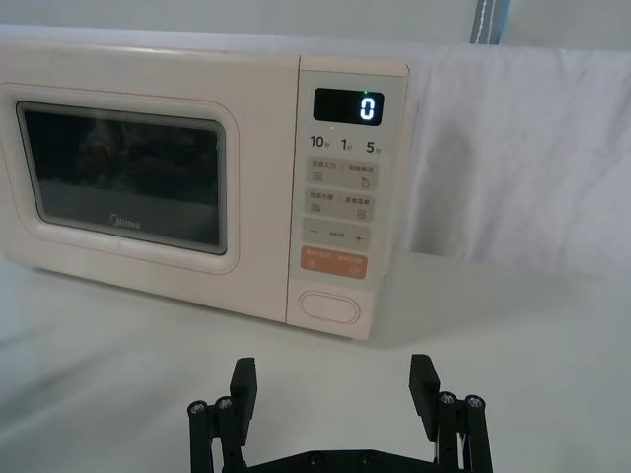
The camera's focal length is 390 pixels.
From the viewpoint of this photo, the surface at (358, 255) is 333 millimetres away.
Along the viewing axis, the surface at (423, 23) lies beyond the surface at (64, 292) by 208 millimetres.
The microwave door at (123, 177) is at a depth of 372 millimetres.
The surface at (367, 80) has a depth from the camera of 281 millimetres.
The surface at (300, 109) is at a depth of 301 millimetres.
